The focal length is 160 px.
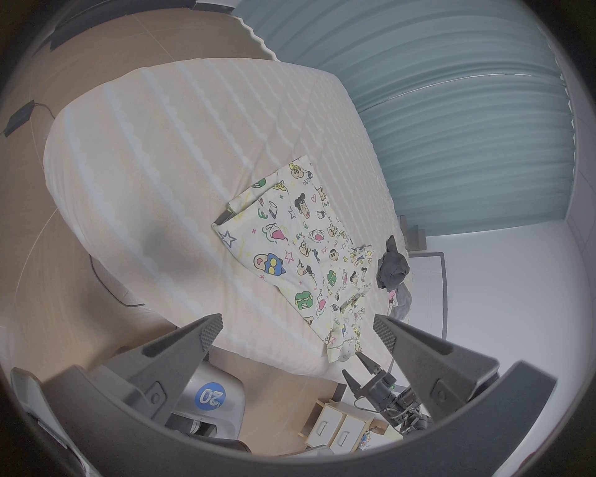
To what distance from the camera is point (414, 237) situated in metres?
1.751

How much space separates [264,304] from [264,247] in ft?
0.355

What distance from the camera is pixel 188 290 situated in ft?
0.646

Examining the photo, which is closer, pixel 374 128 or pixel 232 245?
pixel 232 245

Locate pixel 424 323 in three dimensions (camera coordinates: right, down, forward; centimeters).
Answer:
(118.0, 79.6, 115.2)

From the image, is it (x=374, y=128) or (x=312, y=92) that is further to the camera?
(x=374, y=128)

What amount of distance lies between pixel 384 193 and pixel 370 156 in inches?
12.21

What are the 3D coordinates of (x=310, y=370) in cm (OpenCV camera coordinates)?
(3.8, 38.5, 38.8)

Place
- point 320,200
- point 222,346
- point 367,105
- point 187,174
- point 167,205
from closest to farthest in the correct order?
point 167,205, point 187,174, point 222,346, point 320,200, point 367,105

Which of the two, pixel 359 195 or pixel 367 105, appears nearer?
pixel 359 195

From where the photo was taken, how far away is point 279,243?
29.3 centimetres

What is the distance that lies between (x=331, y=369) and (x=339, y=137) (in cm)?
90.6

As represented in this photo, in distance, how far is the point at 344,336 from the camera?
407 millimetres

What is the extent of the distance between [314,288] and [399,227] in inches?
58.03

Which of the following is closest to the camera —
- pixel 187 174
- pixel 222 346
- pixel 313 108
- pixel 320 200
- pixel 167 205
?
pixel 167 205

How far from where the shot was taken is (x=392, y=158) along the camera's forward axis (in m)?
1.315

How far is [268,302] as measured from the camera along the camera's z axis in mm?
289

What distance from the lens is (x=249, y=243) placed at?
0.244 meters

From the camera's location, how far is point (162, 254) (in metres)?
0.173

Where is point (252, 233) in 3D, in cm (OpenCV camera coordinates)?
(-7.0, -0.8, 24.6)

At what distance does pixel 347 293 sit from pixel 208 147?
21.38 inches

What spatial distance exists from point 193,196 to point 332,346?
1.506 ft

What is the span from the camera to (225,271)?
0.236 metres
